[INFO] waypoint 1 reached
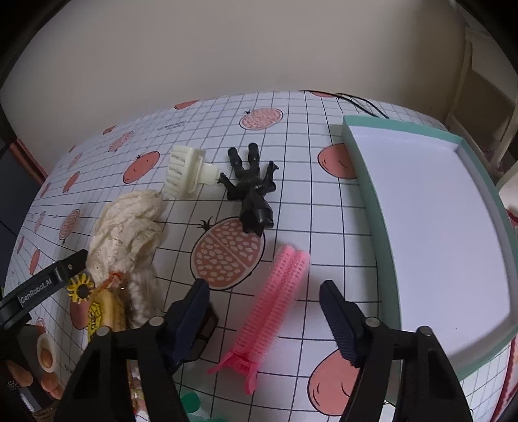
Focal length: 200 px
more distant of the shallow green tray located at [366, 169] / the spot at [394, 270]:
shallow green tray located at [366, 169]
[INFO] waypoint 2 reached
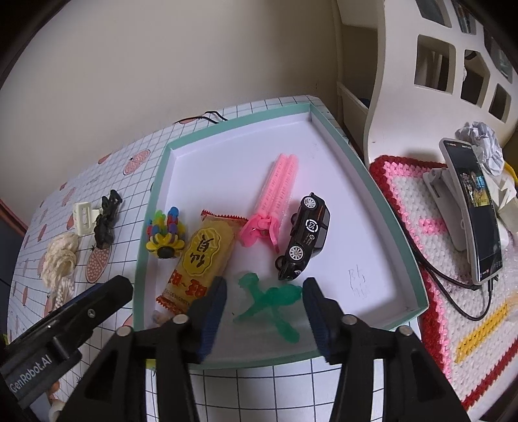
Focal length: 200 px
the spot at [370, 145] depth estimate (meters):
0.20
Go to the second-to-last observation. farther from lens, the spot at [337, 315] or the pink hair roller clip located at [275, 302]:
pink hair roller clip located at [275, 302]
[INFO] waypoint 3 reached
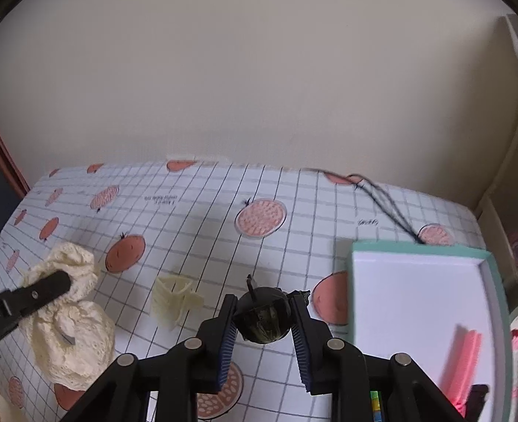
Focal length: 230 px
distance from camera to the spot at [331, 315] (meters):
0.20
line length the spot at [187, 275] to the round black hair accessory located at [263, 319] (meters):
0.18
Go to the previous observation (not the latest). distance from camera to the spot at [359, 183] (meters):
0.18
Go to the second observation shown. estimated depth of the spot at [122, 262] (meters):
0.20
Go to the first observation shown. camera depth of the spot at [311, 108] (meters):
0.27
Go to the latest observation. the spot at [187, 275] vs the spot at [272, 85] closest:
spot at [187, 275]
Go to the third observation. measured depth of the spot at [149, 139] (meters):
0.48
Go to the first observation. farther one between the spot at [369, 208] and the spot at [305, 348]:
spot at [369, 208]
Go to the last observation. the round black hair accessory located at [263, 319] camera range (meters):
0.09
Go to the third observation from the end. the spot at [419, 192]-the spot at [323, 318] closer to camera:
spot at [323, 318]
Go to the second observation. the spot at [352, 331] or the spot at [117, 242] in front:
spot at [352, 331]
